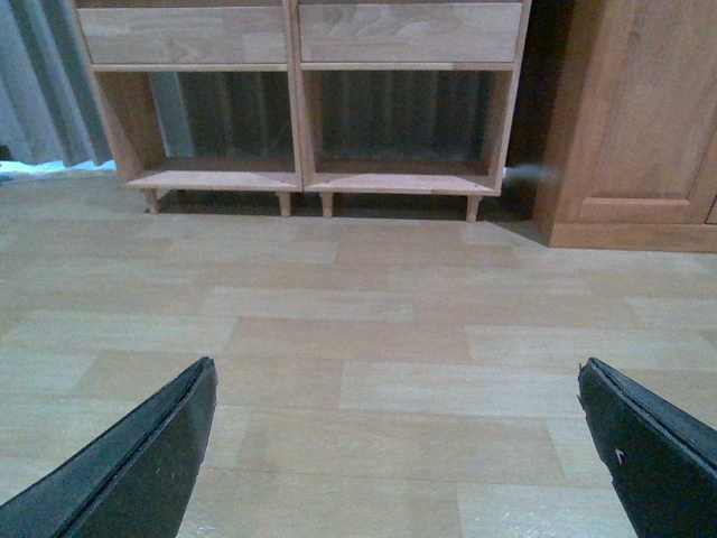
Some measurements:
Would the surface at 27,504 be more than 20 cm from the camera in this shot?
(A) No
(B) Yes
A

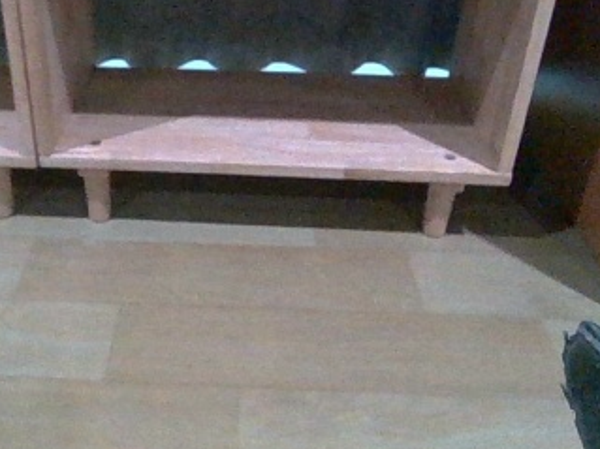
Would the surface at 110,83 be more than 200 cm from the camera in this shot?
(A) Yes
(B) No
B

